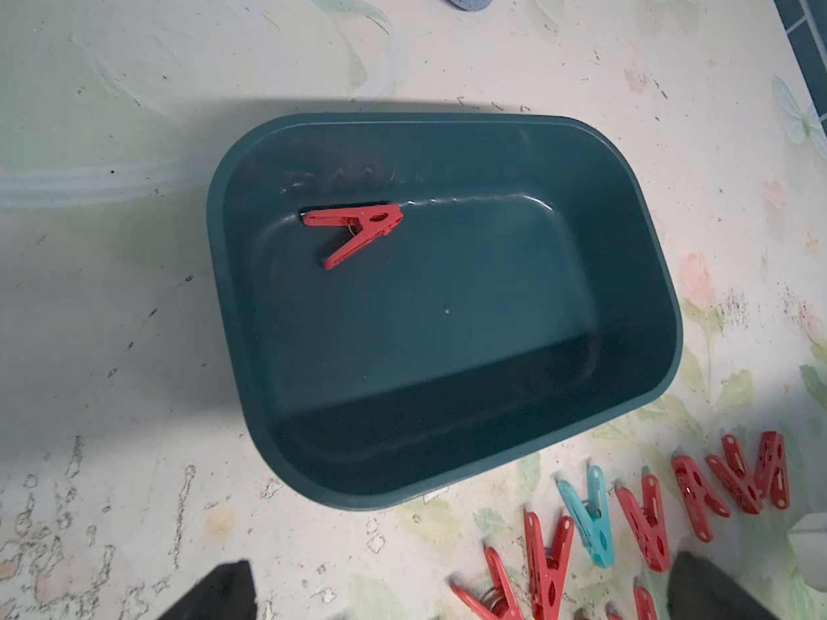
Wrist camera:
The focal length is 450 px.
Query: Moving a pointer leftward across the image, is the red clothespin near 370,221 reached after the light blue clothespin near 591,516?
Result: Yes
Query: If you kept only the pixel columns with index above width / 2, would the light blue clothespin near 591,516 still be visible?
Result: Yes
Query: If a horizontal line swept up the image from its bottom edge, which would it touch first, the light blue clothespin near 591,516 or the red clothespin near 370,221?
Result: The light blue clothespin
